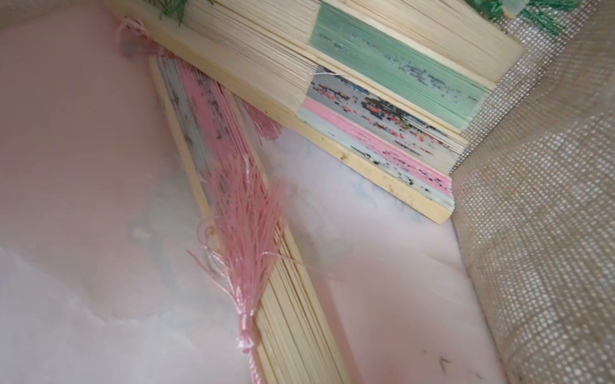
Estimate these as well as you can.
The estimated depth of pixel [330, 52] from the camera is 20.7 cm.
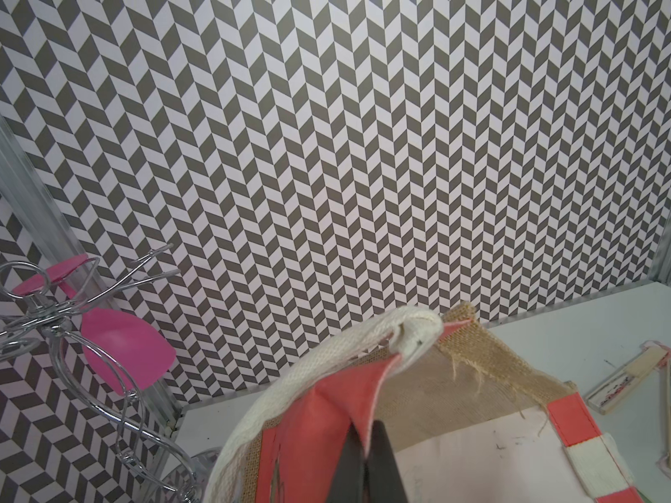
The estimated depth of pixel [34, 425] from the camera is 35.2 cm.
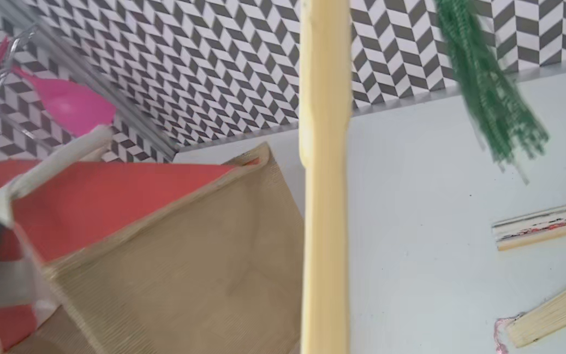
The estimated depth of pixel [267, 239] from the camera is 33.4 cm.
